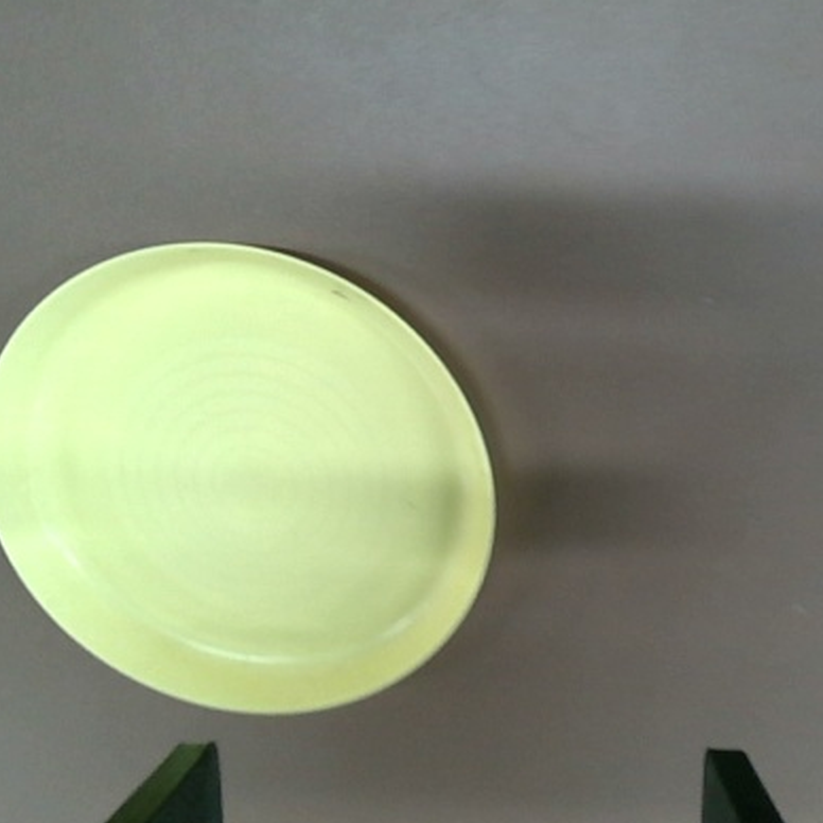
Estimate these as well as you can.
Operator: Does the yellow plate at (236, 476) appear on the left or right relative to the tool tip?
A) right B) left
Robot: B
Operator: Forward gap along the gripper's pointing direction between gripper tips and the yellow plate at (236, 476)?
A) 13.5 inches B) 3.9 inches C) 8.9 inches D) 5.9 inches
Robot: D
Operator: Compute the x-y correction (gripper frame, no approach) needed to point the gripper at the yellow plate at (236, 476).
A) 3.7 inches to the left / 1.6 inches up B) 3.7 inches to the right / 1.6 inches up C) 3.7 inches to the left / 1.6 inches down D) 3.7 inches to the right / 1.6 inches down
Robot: A
